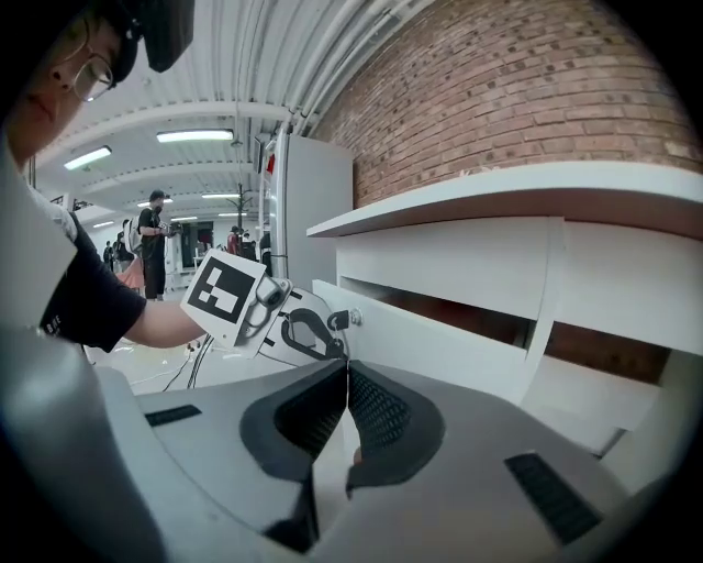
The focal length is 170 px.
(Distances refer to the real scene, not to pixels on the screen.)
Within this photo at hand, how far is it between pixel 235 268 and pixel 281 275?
0.930 metres

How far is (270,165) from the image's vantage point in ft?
3.485

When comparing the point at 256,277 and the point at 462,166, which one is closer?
the point at 256,277

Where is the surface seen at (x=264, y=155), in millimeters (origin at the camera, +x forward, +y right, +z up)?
(2672, -1715, 2502)

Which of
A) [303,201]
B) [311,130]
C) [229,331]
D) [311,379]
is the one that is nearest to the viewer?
[311,379]

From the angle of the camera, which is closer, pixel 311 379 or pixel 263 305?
pixel 311 379

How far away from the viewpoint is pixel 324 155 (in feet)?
3.408

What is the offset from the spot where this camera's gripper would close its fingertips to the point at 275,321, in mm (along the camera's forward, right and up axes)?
(82, -83, 3)

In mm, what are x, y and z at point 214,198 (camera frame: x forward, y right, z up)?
(3970, -4125, 2497)

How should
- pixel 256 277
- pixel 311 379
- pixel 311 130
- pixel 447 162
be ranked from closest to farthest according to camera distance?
1. pixel 311 379
2. pixel 256 277
3. pixel 447 162
4. pixel 311 130

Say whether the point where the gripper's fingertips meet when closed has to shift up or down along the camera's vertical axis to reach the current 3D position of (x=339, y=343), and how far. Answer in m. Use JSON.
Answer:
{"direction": "down", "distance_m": 0.031}

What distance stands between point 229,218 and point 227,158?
1.968 meters

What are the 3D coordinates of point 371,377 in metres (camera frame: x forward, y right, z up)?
(0.082, 0.012, -0.053)

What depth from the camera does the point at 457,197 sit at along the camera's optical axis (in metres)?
0.086

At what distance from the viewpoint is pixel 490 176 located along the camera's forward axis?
0.217ft

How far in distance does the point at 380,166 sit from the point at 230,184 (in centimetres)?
526.6

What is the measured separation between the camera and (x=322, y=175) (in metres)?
1.056

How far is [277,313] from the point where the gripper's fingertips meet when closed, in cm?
11.8

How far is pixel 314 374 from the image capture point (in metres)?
0.085

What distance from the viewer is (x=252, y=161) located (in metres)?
3.224

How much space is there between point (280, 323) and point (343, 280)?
6.69 inches

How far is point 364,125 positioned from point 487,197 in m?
1.568

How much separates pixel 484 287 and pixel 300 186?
3.794 ft

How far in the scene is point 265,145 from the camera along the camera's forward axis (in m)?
2.347

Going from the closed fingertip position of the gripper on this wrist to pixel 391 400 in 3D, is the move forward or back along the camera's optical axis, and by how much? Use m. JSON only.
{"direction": "back", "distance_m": 0.041}

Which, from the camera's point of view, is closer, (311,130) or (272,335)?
(272,335)

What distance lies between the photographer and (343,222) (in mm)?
200
